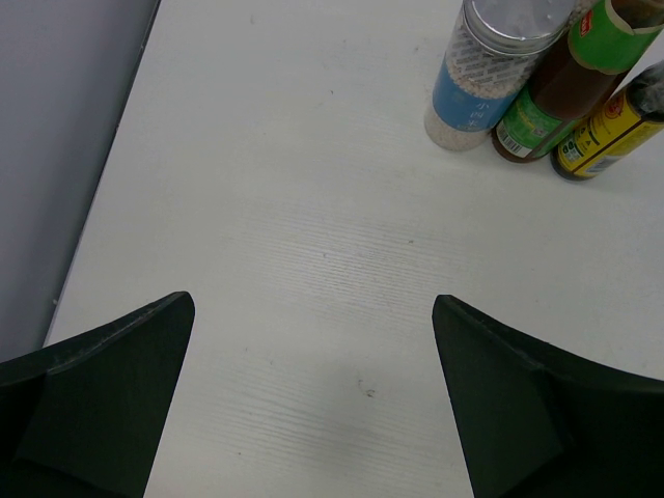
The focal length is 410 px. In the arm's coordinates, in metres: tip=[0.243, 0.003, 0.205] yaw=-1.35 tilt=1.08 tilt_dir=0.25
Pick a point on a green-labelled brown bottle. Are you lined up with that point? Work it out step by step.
Green-labelled brown bottle: pixel (540, 114)
Where the gripper would land if lowered straight down: (332, 323)
Offset right in the image ≈ 0.146 m
Offset up in the image ≈ 0.140 m
Image right, in the arm's axes = (cos(yaw), sin(yaw)) = (cos(-1.35), sin(-1.35)) = (0.219, -0.976)
Image up, in the arm's axes = (-sin(yaw), cos(yaw)) = (0.976, 0.219)
Move = offset right × image right + offset up × image up = 0.146 × (0.219, -0.976) + 0.140 × (0.976, 0.219) = (0.169, -0.112) m
Target = tip + move = (0.243, 0.003) + (0.169, -0.112) = (0.412, -0.109) m
Distance to move = √(0.169² + (-0.112)²) = 0.203 m
Lined up (within 0.02 m)? 0.203 ≥ 0.02, so no
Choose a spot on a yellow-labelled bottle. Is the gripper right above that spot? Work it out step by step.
Yellow-labelled bottle: pixel (607, 130)
Where the gripper would land if lowered straight down: (332, 323)
Offset right in the image ≈ 0.191 m
Offset up in the image ≈ 0.127 m
Image right, in the arm's axes = (cos(yaw), sin(yaw)) = (cos(-1.35), sin(-1.35)) = (0.219, -0.976)
Image up, in the arm's axes = (-sin(yaw), cos(yaw)) = (0.976, 0.219)
Move = offset right × image right + offset up × image up = 0.191 × (0.219, -0.976) + 0.127 × (0.976, 0.219) = (0.166, -0.159) m
Target = tip + move = (0.243, 0.003) + (0.166, -0.159) = (0.409, -0.156) m
Distance to move = √(0.166² + (-0.159)²) = 0.230 m
Lined up (within 0.02 m)? 0.230 ≥ 0.02, so no
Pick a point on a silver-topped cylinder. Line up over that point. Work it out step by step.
Silver-topped cylinder: pixel (482, 73)
Where the gripper would land if lowered straight down: (332, 323)
Offset right in the image ≈ 0.095 m
Offset up in the image ≈ 0.145 m
Image right, in the arm's axes = (cos(yaw), sin(yaw)) = (cos(-1.35), sin(-1.35)) = (0.219, -0.976)
Image up, in the arm's axes = (-sin(yaw), cos(yaw)) = (0.976, 0.219)
Move = offset right × image right + offset up × image up = 0.095 × (0.219, -0.976) + 0.145 × (0.976, 0.219) = (0.162, -0.061) m
Target = tip + move = (0.243, 0.003) + (0.162, -0.061) = (0.405, -0.058) m
Distance to move = √(0.162² + (-0.061)²) = 0.173 m
Lined up before the move (within 0.02 m)? 0.173 ≥ 0.02, so no
